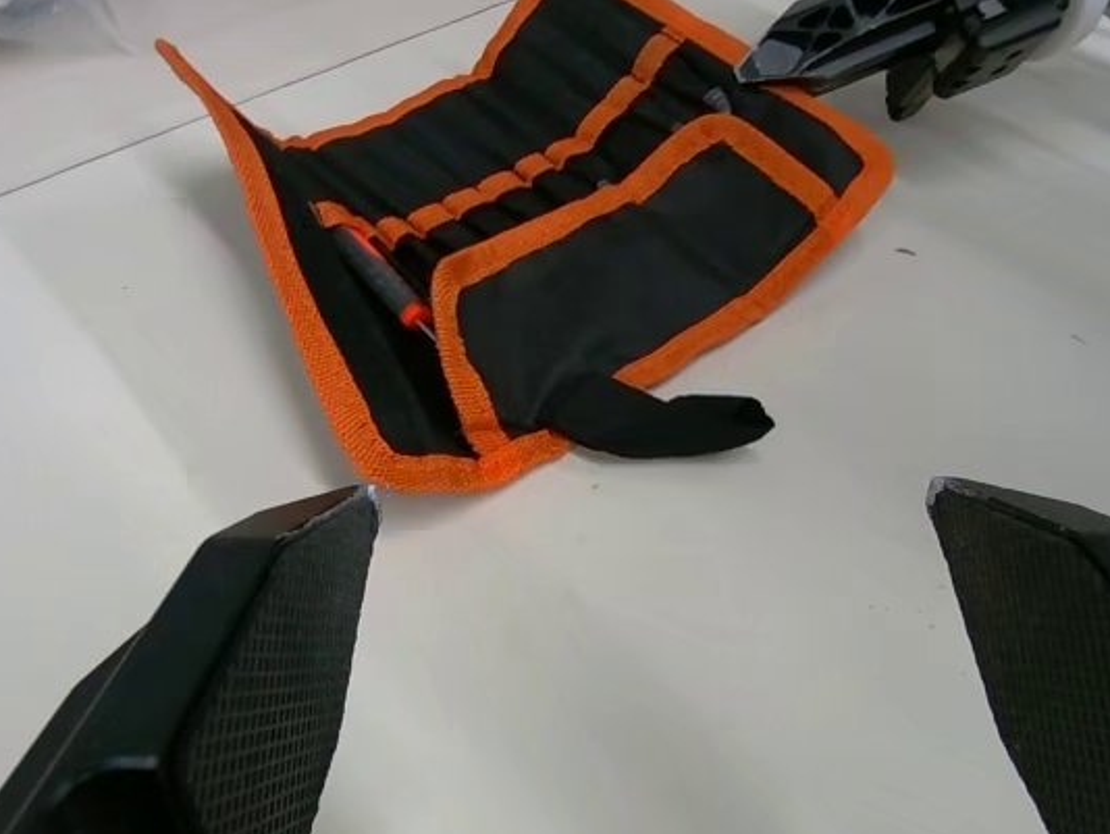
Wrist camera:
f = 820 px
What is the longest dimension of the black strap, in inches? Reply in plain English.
End to end, the black strap spans about 2.3 in.
